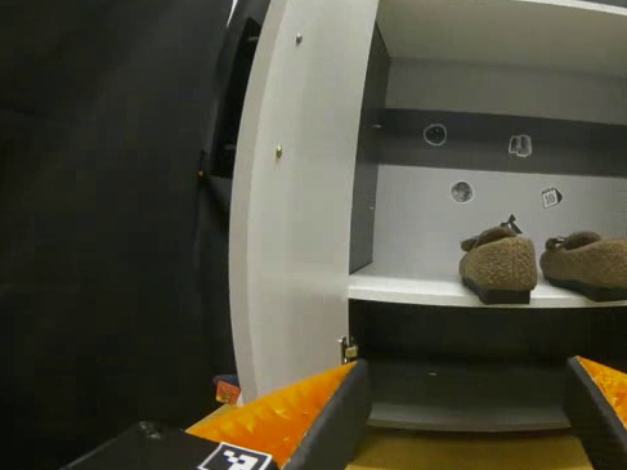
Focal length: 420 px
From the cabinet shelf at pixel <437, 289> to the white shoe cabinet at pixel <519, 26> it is 0.459 m.
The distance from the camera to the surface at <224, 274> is 0.989 m.
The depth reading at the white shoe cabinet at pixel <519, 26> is 0.484 m.
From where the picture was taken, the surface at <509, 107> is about 0.658 m away.
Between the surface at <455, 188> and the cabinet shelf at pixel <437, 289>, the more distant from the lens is the surface at <455, 188>.
